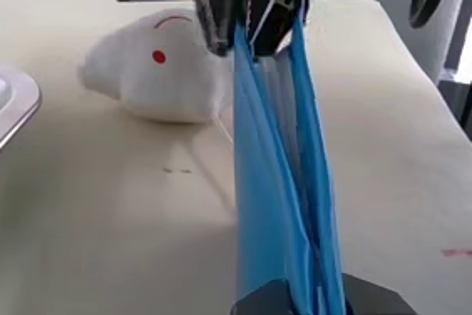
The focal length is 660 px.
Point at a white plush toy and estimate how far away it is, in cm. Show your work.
Location: (154, 64)
Edge pixels: (155, 14), (155, 119)
Size in pixels = 119 - 14 = 105 px
Physical size: about 4.8 cm
Distance = focal length * physical size / size in pixels = 660 * 4.8 / 105 = 30.2 cm
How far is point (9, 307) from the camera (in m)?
0.202
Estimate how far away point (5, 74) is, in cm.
28.7
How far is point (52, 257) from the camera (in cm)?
22.7
